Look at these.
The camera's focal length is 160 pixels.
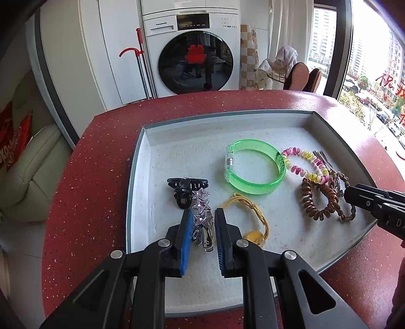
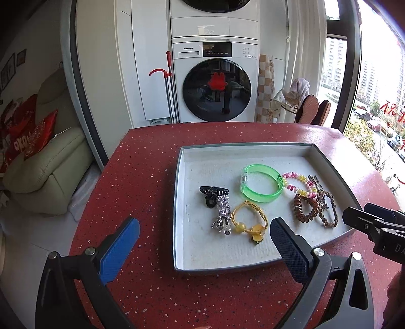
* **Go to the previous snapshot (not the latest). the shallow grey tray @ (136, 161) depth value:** 15.8 centimeters
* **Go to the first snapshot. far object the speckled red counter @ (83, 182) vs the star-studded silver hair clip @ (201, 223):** the speckled red counter
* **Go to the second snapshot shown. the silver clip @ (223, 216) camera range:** 19.2 centimeters
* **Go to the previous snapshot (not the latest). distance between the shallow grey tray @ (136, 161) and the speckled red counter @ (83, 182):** 11.9 centimeters
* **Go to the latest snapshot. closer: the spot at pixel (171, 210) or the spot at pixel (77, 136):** the spot at pixel (171, 210)
